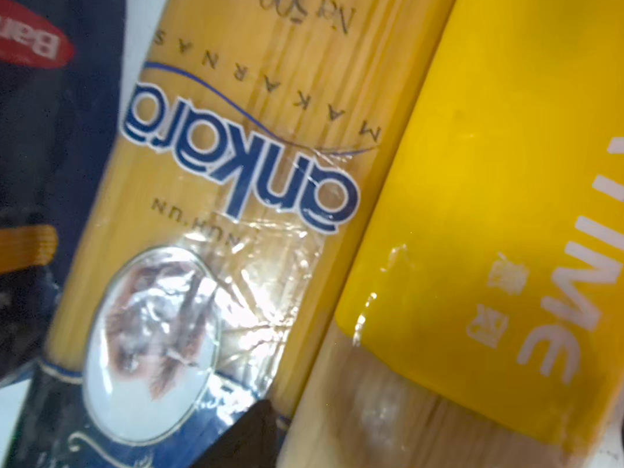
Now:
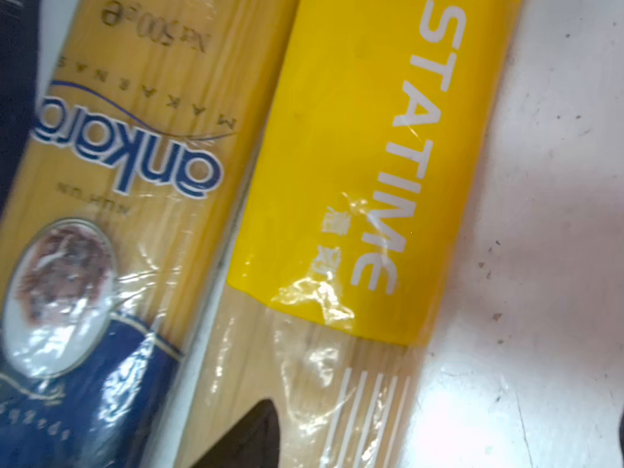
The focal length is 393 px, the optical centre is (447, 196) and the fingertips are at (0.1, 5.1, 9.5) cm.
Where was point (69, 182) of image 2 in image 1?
[168, 198]
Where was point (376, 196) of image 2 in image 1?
[569, 248]
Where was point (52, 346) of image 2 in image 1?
[141, 406]
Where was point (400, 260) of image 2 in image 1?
[586, 340]
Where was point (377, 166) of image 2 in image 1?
[576, 207]
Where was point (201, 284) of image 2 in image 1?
[321, 343]
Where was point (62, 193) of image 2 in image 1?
[158, 213]
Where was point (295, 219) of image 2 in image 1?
[445, 263]
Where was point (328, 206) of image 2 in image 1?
[500, 253]
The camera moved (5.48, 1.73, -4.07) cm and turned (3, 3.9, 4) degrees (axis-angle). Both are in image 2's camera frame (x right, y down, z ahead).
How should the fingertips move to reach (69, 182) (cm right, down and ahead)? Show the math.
Same point in image 1: (168, 198)
Lens distortion: small
With the camera's turn undone = (168, 198) rotated by (-3, -3.9, -4) degrees = (126, 241)
Parallax in y = 241 - 182 = 59 px
Pixels from centre = 241 - 196 = 45 px
Depth = (focal length * move down - pixels from centre * move ahead) / parallax = (393 * 1.73 - 45 * (-4.07)) / 59 = (679.89 - (-183.15)) / 59 = 863.04 / 59 = 14.6 cm
Right of the camera = (x - centre x) * depth / focal length = (69 - 447) * 14.6 / 393 = -14.0 cm
Down from the camera = (y - centre y) * depth / focal length = (182 - 196) * 14.6 / 393 = -0.5 cm
From the fingertips = (right, down, depth) - fingertips = (-14.0, -0.5, 14.6) - (0.1, 5.1, 9.5) = (-14.1, -5.6, 5.1) cm
If I closed now, would that point be between the fingertips? no
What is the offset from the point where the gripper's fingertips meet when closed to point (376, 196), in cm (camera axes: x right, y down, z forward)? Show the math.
Same point in image 1: (569, 248)
Lens distortion: small
With the camera's turn undone = (569, 248) rotated by (-3, -3.9, -4) degrees = (545, 260)
Parallax in x = 545 - 376 = 169 px
Pixels from centre = 545 - 447 = 98 px
Depth = (focal length * move right - pixels from centre * move ahead) / parallax = (393 * 5.48 - 98 * (-4.07)) / 169 = (2153.64 - (-398.86)) / 169 = 2552.5 / 169 = 15.1 cm
Right of the camera = (x - centre x) * depth / focal length = (376 - 447) * 15.1 / 393 = -2.7 cm
Down from the camera = (y - centre y) * depth / focal length = (196 - 196) * 15.1 / 393 = 0.0 cm
From the fingertips = (right, down, depth) - fingertips = (-2.7, 0.0, 15.1) - (0.1, 5.1, 9.5) = (-2.8, -5.1, 5.6) cm
If I closed now, would that point be between the fingertips? no
